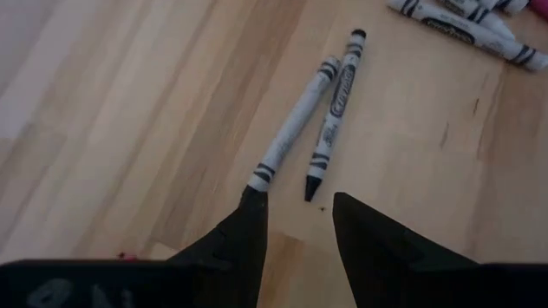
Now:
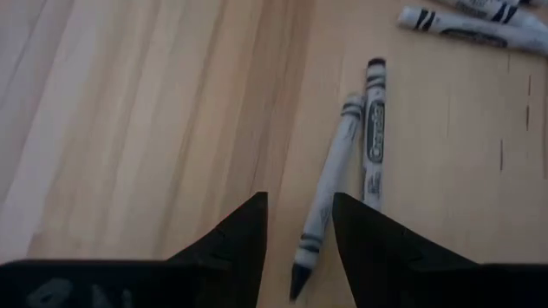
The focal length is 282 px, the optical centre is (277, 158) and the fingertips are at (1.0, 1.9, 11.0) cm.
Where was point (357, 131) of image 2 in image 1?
[327, 88]
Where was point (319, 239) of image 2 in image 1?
[272, 169]
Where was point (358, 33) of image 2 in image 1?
[350, 6]
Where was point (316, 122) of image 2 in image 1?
[295, 74]
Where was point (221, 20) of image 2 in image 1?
out of view
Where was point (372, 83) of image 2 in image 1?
[350, 50]
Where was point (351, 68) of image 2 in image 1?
[336, 35]
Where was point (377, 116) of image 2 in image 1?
[346, 79]
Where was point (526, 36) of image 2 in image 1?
[491, 38]
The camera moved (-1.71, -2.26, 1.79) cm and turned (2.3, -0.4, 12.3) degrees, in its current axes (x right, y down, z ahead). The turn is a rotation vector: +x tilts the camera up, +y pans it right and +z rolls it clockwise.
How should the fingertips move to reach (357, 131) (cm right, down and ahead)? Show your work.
Match in image 1: (327, 88)
Lens distortion: small
Without the rotation = (327, 88) rotated by (-2.3, 0.4, -12.3) degrees = (314, 91)
Parallax in x = 314 - 357 = -43 px
Pixels from centre = 314 - 277 = 37 px
Depth = (focal length * move right - pixels from centre * move ahead) / parallax = (282 * (-1.71) - 37 * 1.79) / (-43) = (-482.22 - 66.23) / (-43) = -548.45 / (-43) = 12.8 cm
Right of the camera = (x - centre x) * depth / focal length = (357 - 277) * 12.8 / 282 = 3.6 cm
Down from the camera = (y - centre y) * depth / focal length = (131 - 158) * 12.8 / 282 = -1.2 cm
Offset = (right, down, depth) - fingertips = (3.6, -1.2, 12.8) - (1.0, 1.9, 11.0) = (2.6, -3.1, 1.8) cm
Would closing now pinch that exact spot? no
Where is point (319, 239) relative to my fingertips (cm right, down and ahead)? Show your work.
Match in image 1: (272, 169)
Lens distortion: small
Without the rotation = (272, 169) rotated by (-2.3, 0.4, -12.3) degrees = (278, 181)
Parallax in y = 181 - 239 = -58 px
Pixels from centre = 181 - 158 = 23 px
Depth = (focal length * move down - pixels from centre * move ahead) / parallax = (282 * (-2.26) - 23 * 1.79) / (-58) = (-637.32 - 41.17) / (-58) = -678.49 / (-58) = 11.7 cm
Right of the camera = (x - centre x) * depth / focal length = (319 - 277) * 11.7 / 282 = 1.7 cm
Down from the camera = (y - centre y) * depth / focal length = (239 - 158) * 11.7 / 282 = 3.4 cm
Offset = (right, down, depth) - fingertips = (1.7, 3.4, 11.7) - (1.0, 1.9, 11.0) = (0.7, 1.5, 0.7) cm
Would closing now pinch that exact spot? maybe
